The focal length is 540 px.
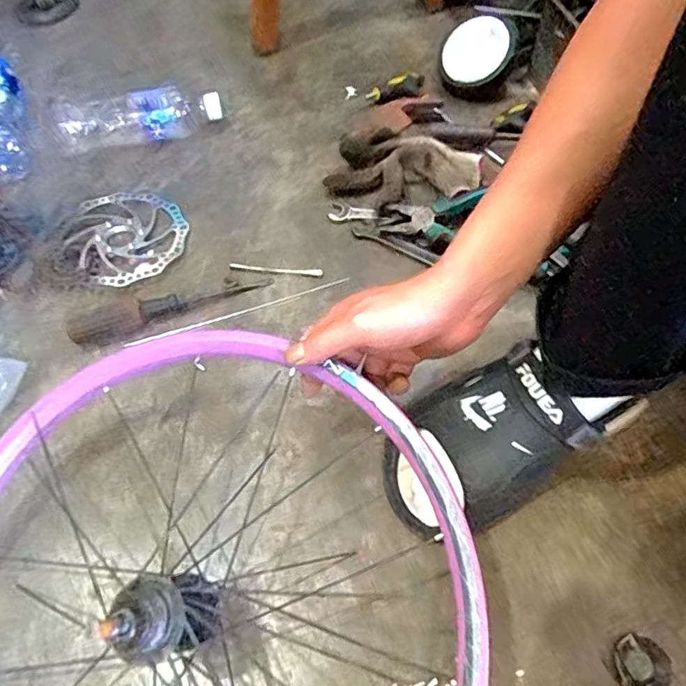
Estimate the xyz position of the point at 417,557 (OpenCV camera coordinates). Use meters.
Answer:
(0.061, 0.176, 0.443)

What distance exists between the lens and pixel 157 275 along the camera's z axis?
603 mm

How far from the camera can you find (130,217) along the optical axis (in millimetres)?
649

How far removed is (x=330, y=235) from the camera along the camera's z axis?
25.33 inches

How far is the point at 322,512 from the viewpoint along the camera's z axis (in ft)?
1.556

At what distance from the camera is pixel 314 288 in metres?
0.597

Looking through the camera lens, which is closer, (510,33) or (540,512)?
(540,512)

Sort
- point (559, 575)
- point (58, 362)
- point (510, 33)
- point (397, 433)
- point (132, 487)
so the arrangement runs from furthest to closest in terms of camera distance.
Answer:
point (510, 33)
point (58, 362)
point (132, 487)
point (559, 575)
point (397, 433)

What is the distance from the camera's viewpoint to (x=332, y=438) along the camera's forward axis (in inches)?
19.96

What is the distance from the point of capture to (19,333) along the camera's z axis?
1.865 feet

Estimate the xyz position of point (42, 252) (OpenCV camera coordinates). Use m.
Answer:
(-0.346, -0.104, 0.621)

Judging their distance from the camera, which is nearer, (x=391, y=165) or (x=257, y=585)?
(x=257, y=585)

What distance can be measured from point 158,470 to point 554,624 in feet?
1.173

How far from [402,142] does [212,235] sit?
25.9 centimetres

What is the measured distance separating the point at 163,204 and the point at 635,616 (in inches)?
25.15

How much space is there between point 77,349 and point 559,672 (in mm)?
520

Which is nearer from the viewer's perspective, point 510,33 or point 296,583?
point 296,583

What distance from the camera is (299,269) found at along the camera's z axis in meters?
0.613

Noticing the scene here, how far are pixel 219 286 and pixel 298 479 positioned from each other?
237 millimetres

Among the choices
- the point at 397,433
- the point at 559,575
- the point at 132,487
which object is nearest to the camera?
the point at 397,433

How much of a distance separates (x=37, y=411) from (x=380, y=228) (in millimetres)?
396

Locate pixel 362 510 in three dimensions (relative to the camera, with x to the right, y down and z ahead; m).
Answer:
(0.017, 0.146, 0.472)

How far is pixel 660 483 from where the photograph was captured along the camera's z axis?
18.43 inches
